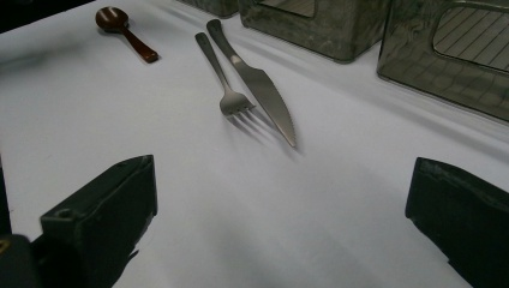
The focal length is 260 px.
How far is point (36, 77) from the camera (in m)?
0.309
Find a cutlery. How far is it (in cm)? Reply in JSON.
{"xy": [112, 18], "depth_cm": 34.8}
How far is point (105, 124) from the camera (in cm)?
22.3
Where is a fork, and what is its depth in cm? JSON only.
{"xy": [235, 103], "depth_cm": 20.6}
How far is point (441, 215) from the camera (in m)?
0.074
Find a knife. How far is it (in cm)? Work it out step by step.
Location: (257, 81)
Edge pixels: (247, 87), (266, 73)
Span in the image = √((266 - 247)² + (87 - 73)²) = 24 px
Actual span ≈ 2.1 cm
Distance = focal length × actual span / span in the image = 260 × 2.1 / 24 = 22.8 cm
